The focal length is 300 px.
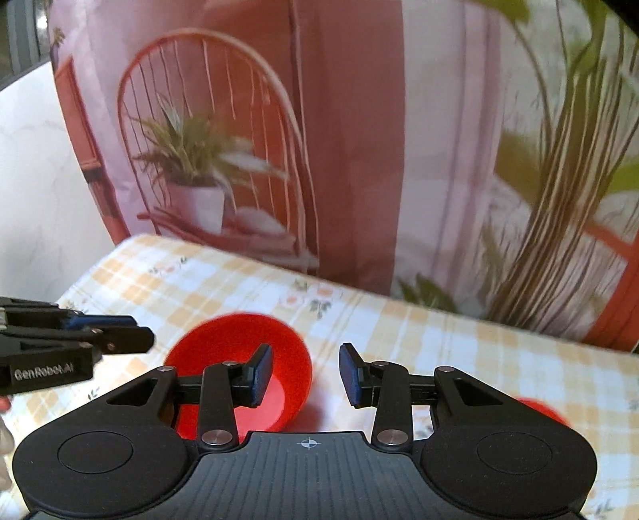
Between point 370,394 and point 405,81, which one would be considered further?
point 405,81

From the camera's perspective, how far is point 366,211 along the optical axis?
13.83 inches

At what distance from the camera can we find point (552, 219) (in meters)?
0.22

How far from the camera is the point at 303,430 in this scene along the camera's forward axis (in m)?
0.22

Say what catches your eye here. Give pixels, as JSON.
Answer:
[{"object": "white wall", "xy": [36, 192]}]

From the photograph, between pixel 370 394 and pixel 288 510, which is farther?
pixel 370 394

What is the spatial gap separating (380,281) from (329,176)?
0.538 feet

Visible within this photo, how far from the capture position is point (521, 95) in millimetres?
173

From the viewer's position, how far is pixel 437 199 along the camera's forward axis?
11.49 inches

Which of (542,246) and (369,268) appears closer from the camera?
(542,246)

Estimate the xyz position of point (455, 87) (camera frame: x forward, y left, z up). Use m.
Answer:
(0.204, -0.135, 0.174)

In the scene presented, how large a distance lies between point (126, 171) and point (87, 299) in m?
0.33

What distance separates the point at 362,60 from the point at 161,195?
45.6 centimetres

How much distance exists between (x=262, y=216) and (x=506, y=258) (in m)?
0.34

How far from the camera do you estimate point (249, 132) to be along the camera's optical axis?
0.34 metres

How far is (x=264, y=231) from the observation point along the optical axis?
0.46 metres

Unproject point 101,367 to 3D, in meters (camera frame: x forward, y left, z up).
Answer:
(0.273, 0.235, -0.101)

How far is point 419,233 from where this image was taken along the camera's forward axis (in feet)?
1.08
